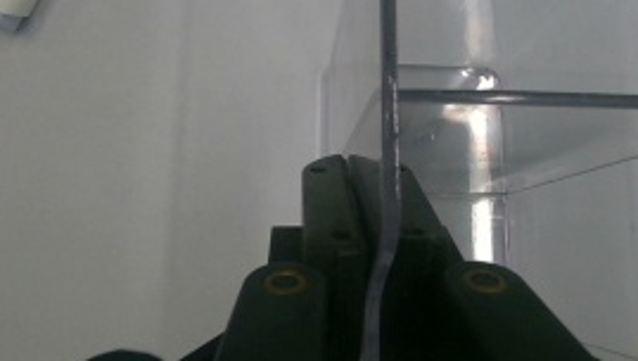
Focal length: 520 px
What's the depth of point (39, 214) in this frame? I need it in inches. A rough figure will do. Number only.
6
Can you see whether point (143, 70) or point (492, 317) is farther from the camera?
point (143, 70)
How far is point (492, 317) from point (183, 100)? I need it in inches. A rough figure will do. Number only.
5
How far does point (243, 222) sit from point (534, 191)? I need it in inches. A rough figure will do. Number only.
4
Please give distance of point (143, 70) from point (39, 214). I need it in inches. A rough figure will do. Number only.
2
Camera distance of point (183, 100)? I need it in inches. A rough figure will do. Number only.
7
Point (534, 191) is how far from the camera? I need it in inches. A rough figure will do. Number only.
7
